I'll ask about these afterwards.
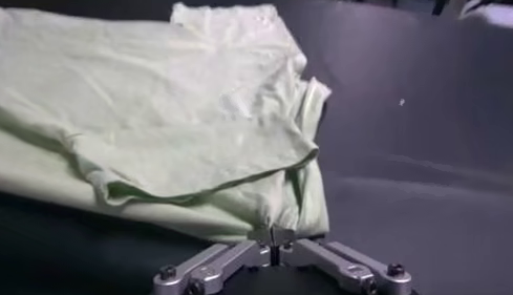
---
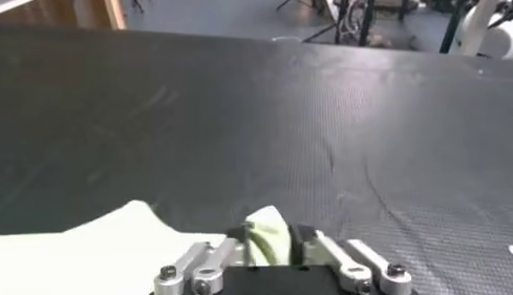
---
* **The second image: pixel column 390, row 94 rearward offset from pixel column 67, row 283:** 150 millimetres
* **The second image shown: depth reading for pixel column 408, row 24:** 2836 millimetres
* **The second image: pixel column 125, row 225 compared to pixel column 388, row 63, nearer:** pixel column 125, row 225
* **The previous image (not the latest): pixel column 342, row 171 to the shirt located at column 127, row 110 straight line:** 211 millimetres
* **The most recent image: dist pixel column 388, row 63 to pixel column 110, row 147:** 341 millimetres
